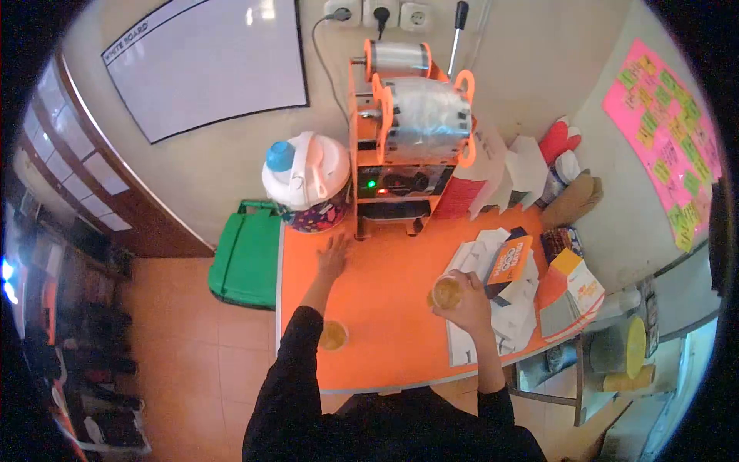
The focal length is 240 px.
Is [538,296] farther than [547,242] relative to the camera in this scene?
No

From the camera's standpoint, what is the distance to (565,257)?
0.559 m

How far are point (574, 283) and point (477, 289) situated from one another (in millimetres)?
427

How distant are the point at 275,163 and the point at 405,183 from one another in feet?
1.108

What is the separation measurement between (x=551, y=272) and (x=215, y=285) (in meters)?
1.321

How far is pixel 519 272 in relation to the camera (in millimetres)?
549

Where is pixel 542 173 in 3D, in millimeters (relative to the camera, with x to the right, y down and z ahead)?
(603, -217, 623)

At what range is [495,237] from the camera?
2.522ft

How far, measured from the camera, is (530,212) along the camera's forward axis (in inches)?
30.41

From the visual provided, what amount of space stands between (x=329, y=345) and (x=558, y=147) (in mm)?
1069

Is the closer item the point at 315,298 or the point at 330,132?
the point at 315,298

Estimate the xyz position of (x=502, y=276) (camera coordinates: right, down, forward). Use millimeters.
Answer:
(384, 112, 582)

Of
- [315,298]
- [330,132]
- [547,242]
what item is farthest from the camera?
[547,242]

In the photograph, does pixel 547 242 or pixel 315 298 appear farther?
pixel 547 242

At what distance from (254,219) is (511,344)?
3.723 feet

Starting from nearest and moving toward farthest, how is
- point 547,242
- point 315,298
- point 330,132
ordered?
1. point 315,298
2. point 330,132
3. point 547,242

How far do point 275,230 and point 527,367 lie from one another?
1777mm

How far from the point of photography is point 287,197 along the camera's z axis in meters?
0.573

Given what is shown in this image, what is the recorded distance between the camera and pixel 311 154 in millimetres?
589

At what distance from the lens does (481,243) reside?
75.2cm

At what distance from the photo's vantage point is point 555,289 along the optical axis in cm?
57.7

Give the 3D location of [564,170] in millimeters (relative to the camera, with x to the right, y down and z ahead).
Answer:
(771, -257, 650)

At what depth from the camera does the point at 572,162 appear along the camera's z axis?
0.631 metres
